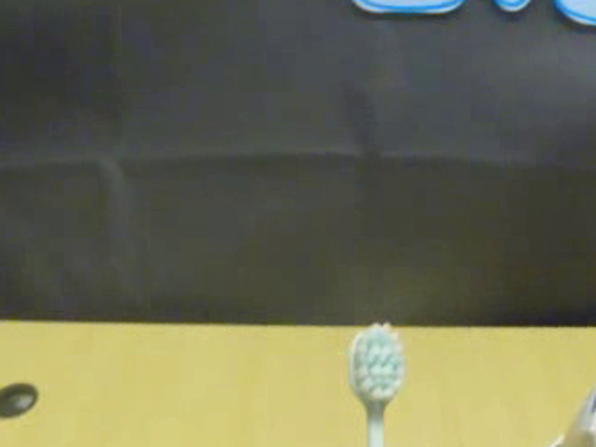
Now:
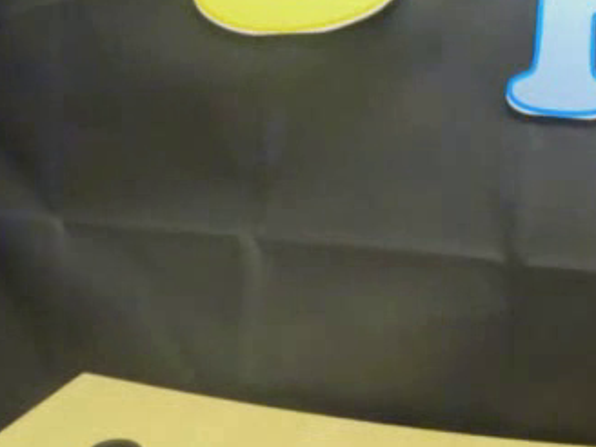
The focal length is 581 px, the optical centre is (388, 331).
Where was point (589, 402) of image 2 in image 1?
[456, 284]
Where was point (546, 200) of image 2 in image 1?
[397, 97]
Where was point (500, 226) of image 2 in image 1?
[353, 125]
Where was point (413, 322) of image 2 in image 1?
[278, 226]
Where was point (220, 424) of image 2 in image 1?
[109, 350]
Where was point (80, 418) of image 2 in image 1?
out of view
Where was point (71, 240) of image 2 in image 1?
out of view
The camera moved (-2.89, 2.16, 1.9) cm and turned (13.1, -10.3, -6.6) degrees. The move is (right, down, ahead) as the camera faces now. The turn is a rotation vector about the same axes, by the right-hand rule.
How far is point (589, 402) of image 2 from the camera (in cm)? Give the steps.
Match in image 1: (456, 284)
Lens distortion: too large to triangulate
Depth ≈ 70.1 cm
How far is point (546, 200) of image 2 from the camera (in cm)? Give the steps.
Match in image 1: (397, 97)
Lens distortion: too large to triangulate
Depth ≈ 62.0 cm
